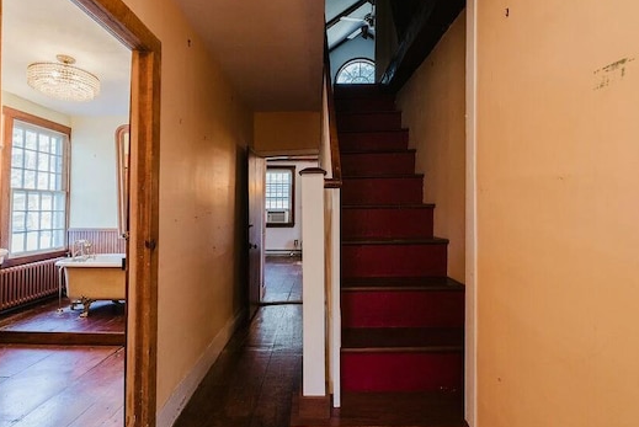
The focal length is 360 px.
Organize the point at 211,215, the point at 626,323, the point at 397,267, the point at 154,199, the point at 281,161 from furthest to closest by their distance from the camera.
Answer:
1. the point at 281,161
2. the point at 211,215
3. the point at 397,267
4. the point at 154,199
5. the point at 626,323

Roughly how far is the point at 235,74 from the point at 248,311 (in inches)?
102

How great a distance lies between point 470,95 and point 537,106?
0.50 meters

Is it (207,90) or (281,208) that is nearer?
(207,90)

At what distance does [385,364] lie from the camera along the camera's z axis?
6.02 ft

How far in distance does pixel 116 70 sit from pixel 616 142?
4201 mm

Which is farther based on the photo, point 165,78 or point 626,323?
point 165,78

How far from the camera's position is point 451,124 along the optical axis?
2.36 m

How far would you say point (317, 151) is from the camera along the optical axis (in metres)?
4.64

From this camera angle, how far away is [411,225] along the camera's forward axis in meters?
2.70

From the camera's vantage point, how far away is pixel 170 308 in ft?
6.88

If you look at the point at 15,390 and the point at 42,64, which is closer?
the point at 15,390

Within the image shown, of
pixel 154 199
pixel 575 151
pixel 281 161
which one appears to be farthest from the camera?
pixel 281 161

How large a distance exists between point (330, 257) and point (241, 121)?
2.69 metres

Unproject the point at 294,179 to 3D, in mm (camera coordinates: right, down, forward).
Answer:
(-668, -943, 9676)

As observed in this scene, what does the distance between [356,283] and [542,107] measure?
4.85ft

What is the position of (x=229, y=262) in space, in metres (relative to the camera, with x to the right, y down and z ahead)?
(-0.89, 0.49, 3.56)

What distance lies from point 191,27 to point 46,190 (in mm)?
4052

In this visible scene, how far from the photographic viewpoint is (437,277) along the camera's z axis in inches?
94.2

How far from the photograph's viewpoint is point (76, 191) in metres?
5.35

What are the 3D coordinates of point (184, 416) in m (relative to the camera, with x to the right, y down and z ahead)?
(-0.82, 1.23, 2.20)

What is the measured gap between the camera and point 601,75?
784 mm

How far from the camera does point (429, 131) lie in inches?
109
